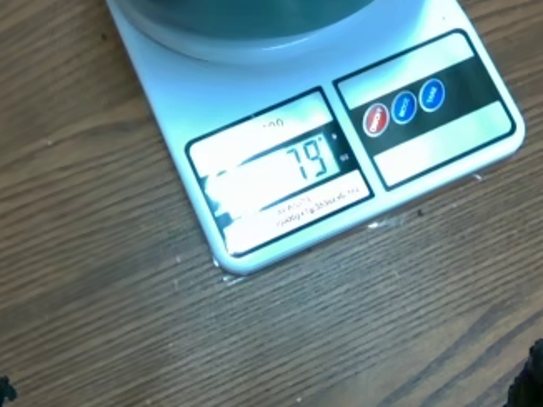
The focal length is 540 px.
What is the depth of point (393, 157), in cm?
24.0
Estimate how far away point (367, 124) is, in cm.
24.2
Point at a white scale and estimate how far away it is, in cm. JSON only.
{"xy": [322, 124], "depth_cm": 24.1}
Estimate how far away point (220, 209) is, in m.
0.23
